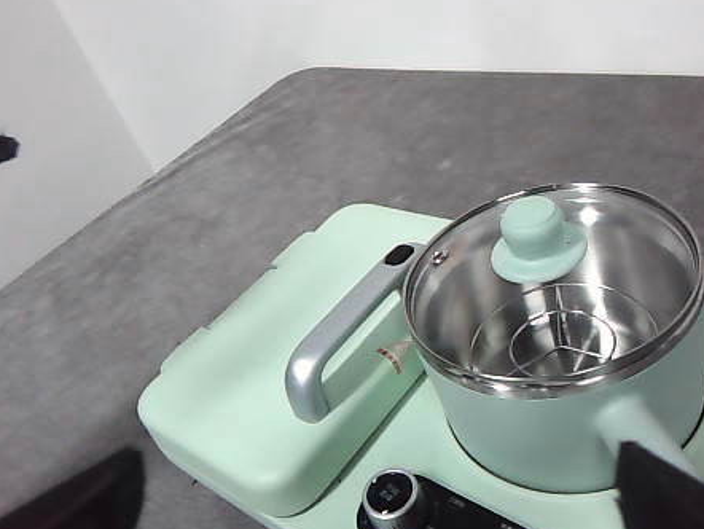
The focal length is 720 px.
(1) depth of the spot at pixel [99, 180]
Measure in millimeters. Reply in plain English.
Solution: The estimated depth of the spot at pixel [99, 180] from the camera is 1646 mm.
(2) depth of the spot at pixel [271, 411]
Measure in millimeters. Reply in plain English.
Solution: The estimated depth of the spot at pixel [271, 411] from the camera is 448 mm.
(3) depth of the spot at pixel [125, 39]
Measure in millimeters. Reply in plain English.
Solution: The estimated depth of the spot at pixel [125, 39] from the camera is 1449 mm.
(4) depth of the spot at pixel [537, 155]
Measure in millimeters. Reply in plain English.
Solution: The estimated depth of the spot at pixel [537, 155] from the camera is 732 mm.
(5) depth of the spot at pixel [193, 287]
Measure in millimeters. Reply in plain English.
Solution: The estimated depth of the spot at pixel [193, 287] from the camera is 755 mm.
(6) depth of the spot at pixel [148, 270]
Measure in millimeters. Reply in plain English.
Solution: The estimated depth of the spot at pixel [148, 270] from the camera is 812 mm.
